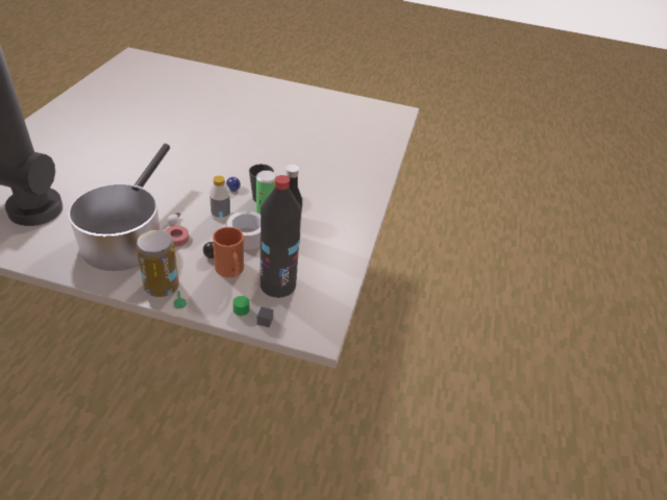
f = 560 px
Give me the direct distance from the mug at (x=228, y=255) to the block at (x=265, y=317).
Just about 0.18 metres.
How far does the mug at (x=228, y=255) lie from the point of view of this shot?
I'd say 1.32 metres.
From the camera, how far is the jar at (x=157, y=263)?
1.22 metres or so.
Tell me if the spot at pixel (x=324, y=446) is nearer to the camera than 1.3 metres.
No
